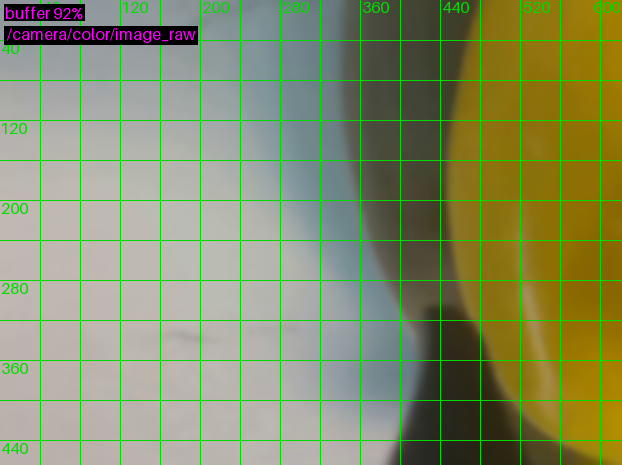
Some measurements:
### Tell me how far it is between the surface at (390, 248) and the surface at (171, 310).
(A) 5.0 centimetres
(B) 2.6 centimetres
A

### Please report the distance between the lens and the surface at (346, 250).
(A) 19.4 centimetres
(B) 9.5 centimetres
A

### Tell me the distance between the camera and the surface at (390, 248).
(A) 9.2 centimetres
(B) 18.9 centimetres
B

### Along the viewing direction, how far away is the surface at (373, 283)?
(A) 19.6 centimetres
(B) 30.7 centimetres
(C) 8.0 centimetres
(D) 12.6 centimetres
A

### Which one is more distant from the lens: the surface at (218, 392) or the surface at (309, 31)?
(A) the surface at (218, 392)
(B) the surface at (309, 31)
A

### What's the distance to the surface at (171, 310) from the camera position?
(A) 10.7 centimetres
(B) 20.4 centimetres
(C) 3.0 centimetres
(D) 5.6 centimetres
B

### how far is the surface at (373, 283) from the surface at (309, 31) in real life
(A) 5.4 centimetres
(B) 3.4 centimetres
A

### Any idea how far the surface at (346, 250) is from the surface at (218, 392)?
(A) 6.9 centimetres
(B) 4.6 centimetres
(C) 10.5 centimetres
B

